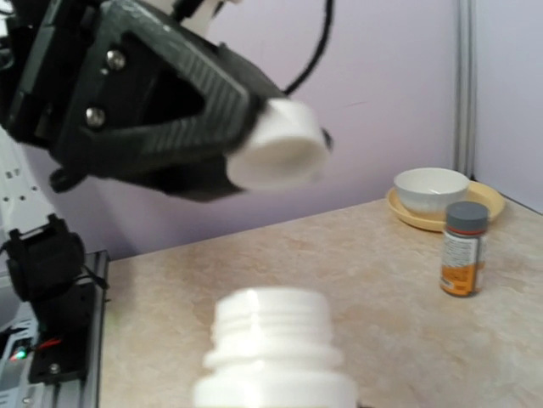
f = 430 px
Looking at this photo directly, which side of the picture is the grey-capped orange-labelled bottle at (467, 225) on, right or left?
right

If the picture were gradually cropped from its right side, which of the grey-capped orange-labelled bottle at (467, 225) or the small white bottle at (274, 359) would survive longer?
the small white bottle

Switching sharp focus from the grey-capped orange-labelled bottle at (467, 225) to the small white bottle at (274, 359), should the focus distance move nearer or farther?
nearer

